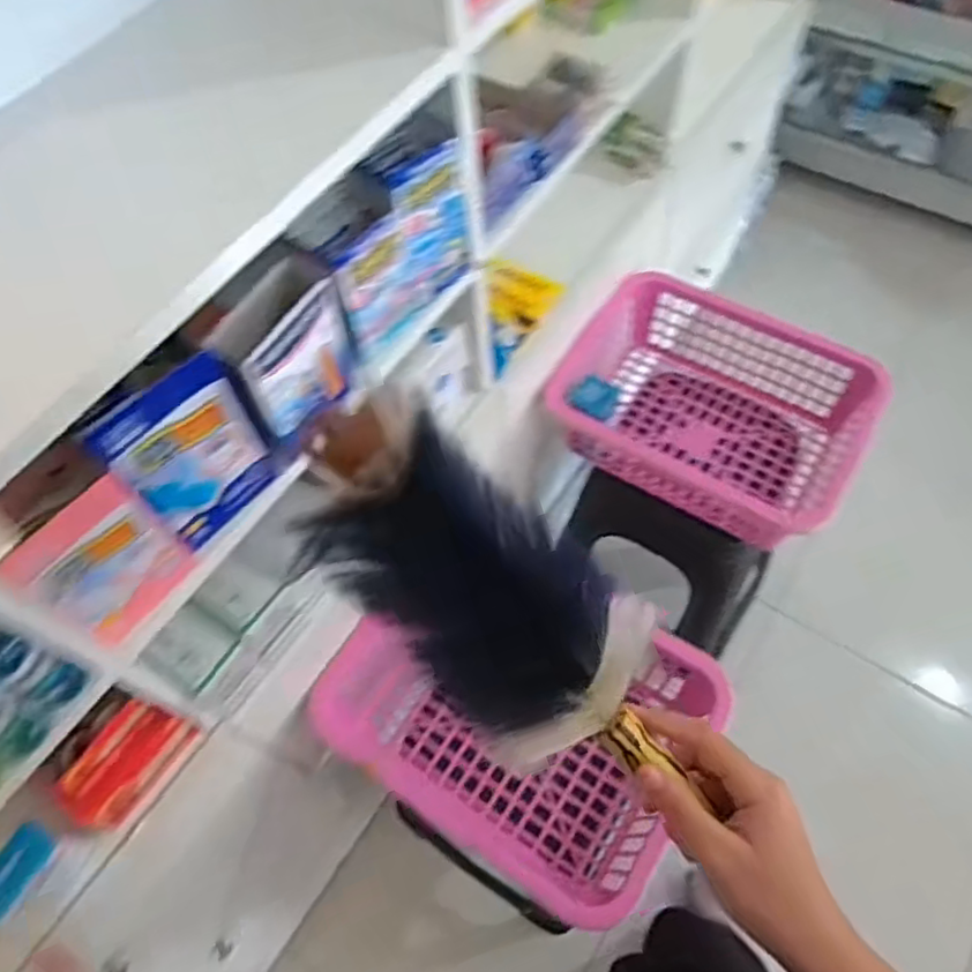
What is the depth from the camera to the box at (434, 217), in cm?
65.9
